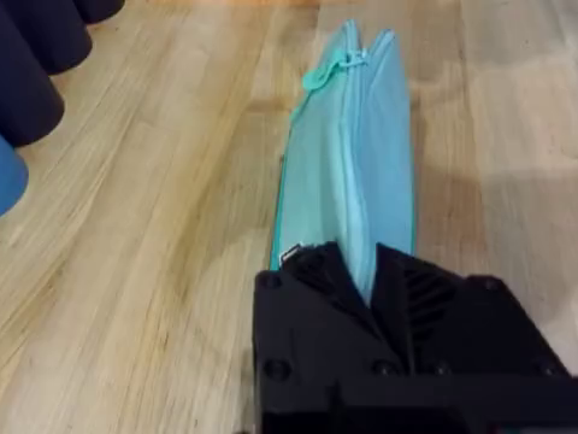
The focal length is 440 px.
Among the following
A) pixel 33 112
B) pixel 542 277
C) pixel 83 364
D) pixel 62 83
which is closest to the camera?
pixel 83 364

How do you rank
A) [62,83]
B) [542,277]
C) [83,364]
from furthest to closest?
[62,83], [542,277], [83,364]

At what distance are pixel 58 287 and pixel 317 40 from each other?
31.2cm

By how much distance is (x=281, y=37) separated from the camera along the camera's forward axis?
41.9 cm

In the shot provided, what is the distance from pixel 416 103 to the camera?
0.377m

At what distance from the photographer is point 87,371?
24.3cm

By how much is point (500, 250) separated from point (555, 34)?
0.256 m

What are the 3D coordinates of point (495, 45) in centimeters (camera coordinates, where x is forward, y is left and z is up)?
(42.2, -18.7, 15.7)

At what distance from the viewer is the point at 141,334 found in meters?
0.257

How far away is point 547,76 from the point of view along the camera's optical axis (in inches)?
15.79

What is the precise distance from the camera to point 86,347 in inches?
9.87

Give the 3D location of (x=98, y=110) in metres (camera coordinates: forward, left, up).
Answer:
(0.357, 0.161, 0.090)

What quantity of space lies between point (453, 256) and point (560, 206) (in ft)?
0.300

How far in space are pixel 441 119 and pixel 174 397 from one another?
288 millimetres

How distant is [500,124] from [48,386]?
1.216 feet

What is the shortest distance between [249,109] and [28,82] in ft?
0.563

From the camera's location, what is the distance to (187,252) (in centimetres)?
28.9

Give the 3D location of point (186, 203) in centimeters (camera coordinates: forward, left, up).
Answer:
(31.1, 7.4, 1.0)

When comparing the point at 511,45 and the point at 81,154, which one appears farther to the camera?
the point at 511,45

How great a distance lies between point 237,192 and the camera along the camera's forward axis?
31.8 centimetres

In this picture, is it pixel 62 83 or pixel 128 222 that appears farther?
pixel 62 83

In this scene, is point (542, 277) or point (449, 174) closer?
point (542, 277)

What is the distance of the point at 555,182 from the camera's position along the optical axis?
0.336m
